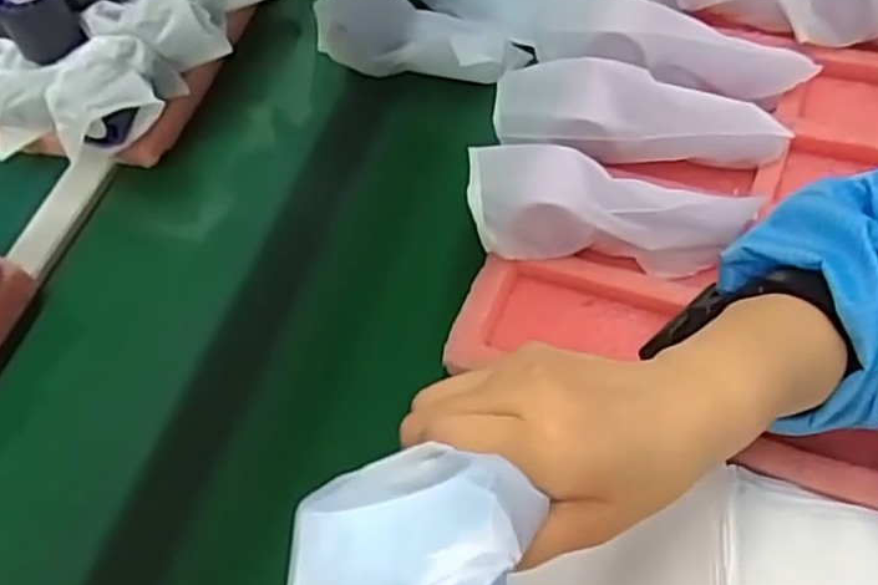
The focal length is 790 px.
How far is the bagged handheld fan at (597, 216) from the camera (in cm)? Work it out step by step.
Opposite edges: (467, 188), (753, 222)
True size ≈ 19.5 cm
Size in pixels = sqrt((753 - 467)^2 + (222 - 188)^2) = 288 px
Distance from the camera = focal length * true size / size in pixels = 790 * 19.5 / 288 = 53.5 cm
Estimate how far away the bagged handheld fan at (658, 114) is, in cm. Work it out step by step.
Opposite edges: (496, 87), (788, 146)
True size ≈ 21.5 cm
Size in pixels = sqrt((788 - 496)^2 + (146 - 87)^2) = 298 px
Distance from the camera = focal length * true size / size in pixels = 790 * 21.5 / 298 = 57.0 cm
